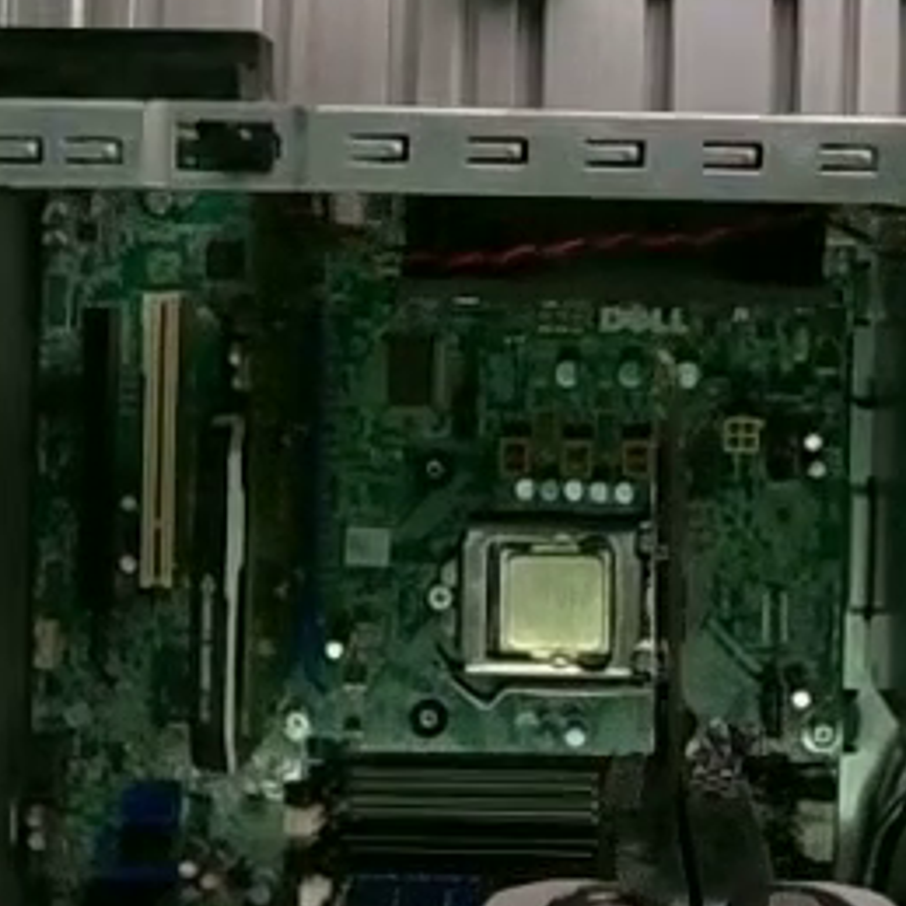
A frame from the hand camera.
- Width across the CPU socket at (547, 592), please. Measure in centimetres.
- 5.5 cm
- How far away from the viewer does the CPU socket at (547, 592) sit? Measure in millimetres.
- 412 mm
